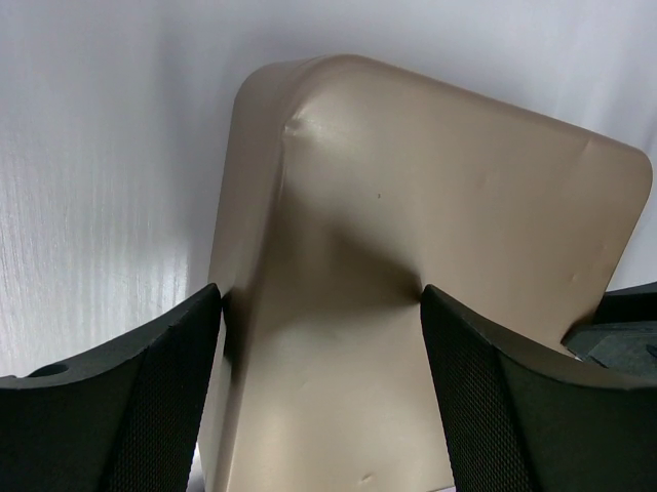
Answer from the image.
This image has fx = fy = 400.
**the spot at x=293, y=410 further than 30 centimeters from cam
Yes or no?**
no

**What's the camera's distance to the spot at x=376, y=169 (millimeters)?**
122 millimeters

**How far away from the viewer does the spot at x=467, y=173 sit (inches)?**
5.4 inches

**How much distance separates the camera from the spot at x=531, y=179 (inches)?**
5.9 inches

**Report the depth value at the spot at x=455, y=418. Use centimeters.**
11.0 centimeters

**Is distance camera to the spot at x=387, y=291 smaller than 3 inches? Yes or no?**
no

